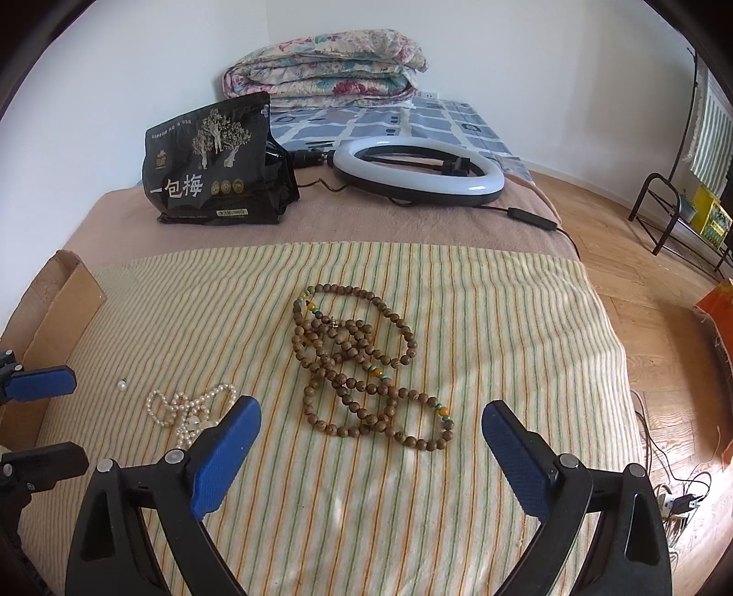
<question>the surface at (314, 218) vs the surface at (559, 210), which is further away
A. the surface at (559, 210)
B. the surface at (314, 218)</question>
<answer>A</answer>
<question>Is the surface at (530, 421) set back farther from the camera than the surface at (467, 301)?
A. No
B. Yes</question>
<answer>A</answer>
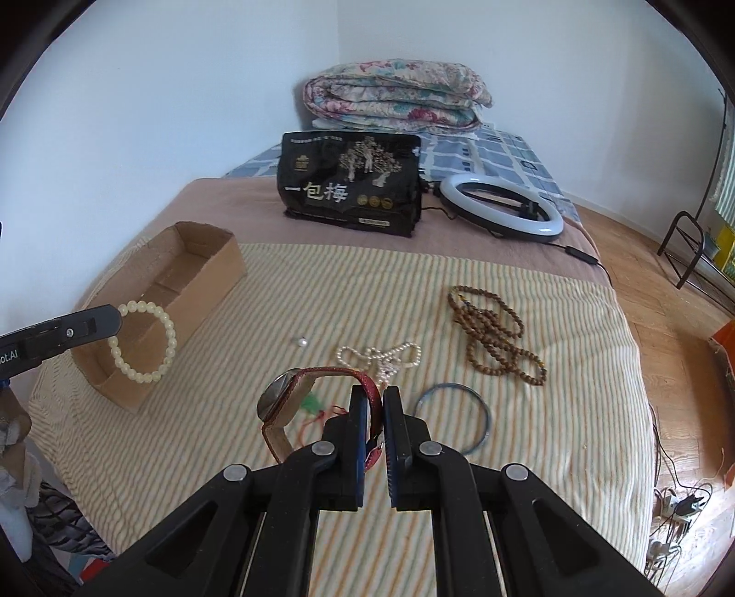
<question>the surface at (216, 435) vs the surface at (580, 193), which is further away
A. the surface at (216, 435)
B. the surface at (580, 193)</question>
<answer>B</answer>
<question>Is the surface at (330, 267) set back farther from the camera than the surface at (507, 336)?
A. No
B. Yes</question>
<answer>B</answer>
